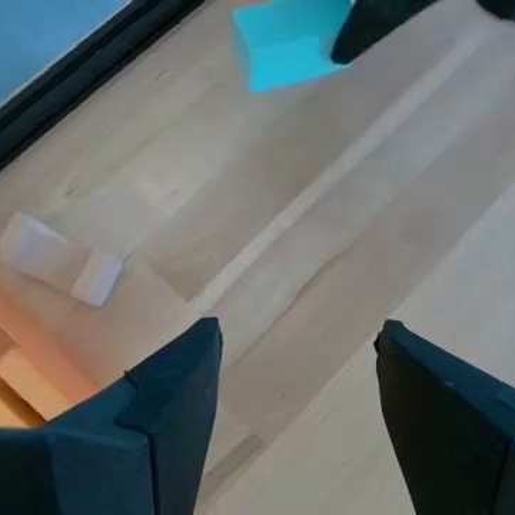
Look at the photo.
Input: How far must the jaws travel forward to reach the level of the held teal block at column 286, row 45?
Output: Approximately 6.5 inches
